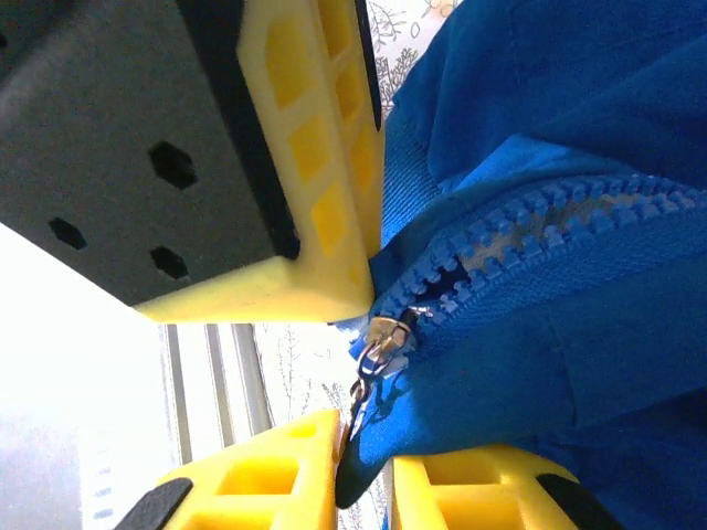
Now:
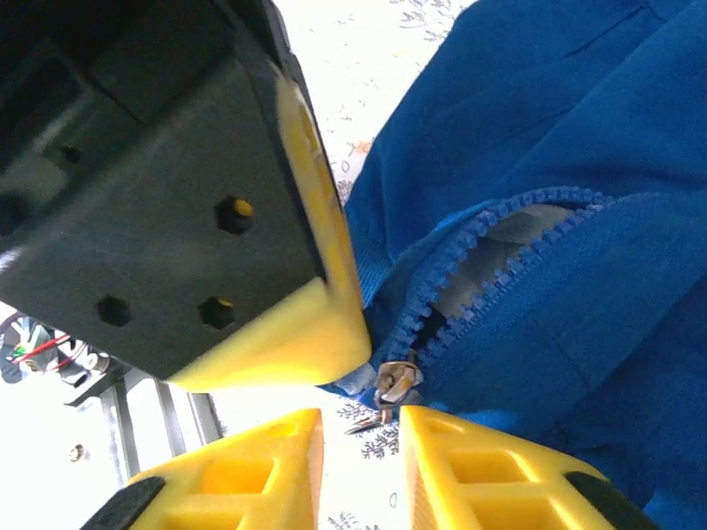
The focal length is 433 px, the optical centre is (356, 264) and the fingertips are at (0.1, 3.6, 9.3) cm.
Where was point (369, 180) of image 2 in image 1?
[429, 67]
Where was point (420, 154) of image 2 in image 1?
[494, 49]
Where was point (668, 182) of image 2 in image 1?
out of view
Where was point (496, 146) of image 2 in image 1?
[590, 58]
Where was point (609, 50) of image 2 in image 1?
out of view
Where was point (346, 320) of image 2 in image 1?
[324, 291]
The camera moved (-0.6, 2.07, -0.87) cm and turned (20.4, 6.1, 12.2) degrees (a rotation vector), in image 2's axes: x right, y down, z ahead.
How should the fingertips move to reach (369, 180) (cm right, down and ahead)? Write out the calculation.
In image 1: (429, 67)
Lens distortion: small
With the camera's turn undone = (429, 67) rotated by (-20.4, -6.1, -12.2) degrees = (354, 228)
Disparity in y = 228 - 180 = 48 px
Pixels from centre = 228 - 264 = -36 px
Depth = (focal length * move down - pixels from centre * move ahead) / disparity = (433 * 2.07 - (-36) * (-0.87)) / 48 = (896.31 - 31.32) / 48 = 864.99 / 48 = 18.0 cm
Right of the camera = (x - centre x) * depth / focal length = (369 - 356) * 18.0 / 433 = 0.5 cm
Down from the camera = (y - centre y) * depth / focal length = (180 - 264) * 18.0 / 433 = -3.5 cm
Offset = (right, down, depth) - fingertips = (0.5, -3.5, 18.0) - (0.1, 3.6, 9.3) = (0.4, -7.1, 8.7) cm
Between the fingers? no
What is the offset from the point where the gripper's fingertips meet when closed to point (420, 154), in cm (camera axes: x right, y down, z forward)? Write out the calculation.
In image 1: (494, 49)
Lens distortion: small
With the camera's turn undone = (494, 49) rotated by (-20.4, -6.1, -12.2) degrees = (406, 204)
Disparity in y = 204 - 154 = 50 px
Pixels from centre = 204 - 264 = -60 px
Depth = (focal length * move down - pixels from centre * move ahead) / disparity = (433 * 2.07 - (-60) * (-0.87)) / 50 = (896.31 - 52.2) / 50 = 844.11 / 50 = 16.9 cm
Right of the camera = (x - centre x) * depth / focal length = (420 - 356) * 16.9 / 433 = 2.5 cm
Down from the camera = (y - centre y) * depth / focal length = (154 - 264) * 16.9 / 433 = -4.3 cm
Offset = (right, down, depth) - fingertips = (2.5, -4.3, 16.9) - (0.1, 3.6, 9.3) = (2.4, -7.9, 7.6) cm
Between the fingers? no
